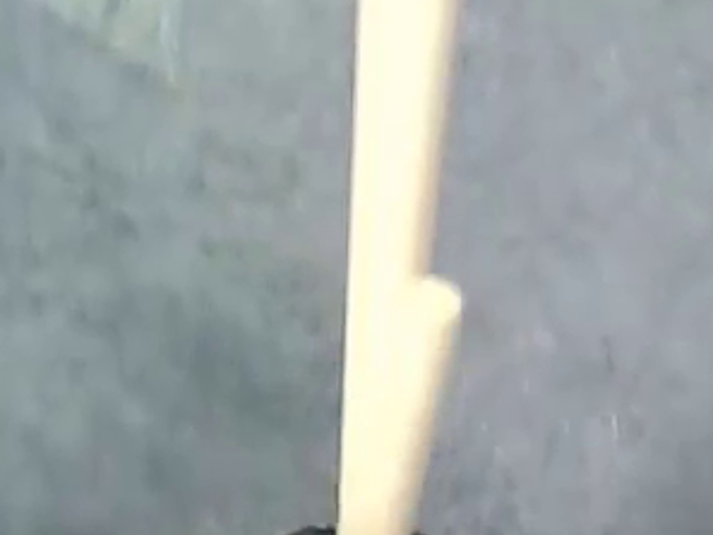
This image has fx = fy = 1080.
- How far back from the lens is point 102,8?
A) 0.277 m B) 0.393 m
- A
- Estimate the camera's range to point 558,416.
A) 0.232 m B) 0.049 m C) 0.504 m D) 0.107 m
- A
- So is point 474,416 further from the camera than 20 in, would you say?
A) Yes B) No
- B
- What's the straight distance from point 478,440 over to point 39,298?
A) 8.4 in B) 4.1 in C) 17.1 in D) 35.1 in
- B
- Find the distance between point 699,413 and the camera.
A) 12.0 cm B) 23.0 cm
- B
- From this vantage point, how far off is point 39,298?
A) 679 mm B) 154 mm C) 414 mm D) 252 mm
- D
